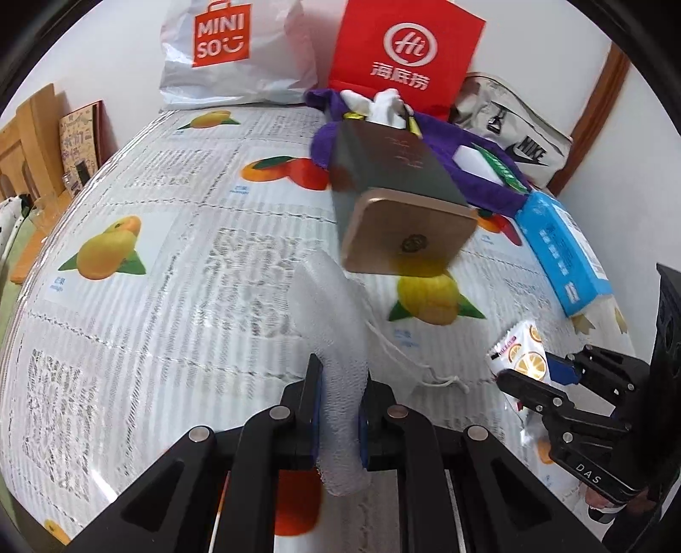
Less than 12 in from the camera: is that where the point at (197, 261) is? yep
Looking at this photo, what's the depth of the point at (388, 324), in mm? 157
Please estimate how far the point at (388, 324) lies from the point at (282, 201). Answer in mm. 125
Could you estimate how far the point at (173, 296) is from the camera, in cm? 13.4
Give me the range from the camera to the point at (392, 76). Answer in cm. 31.2
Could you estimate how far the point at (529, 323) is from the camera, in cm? 14.7
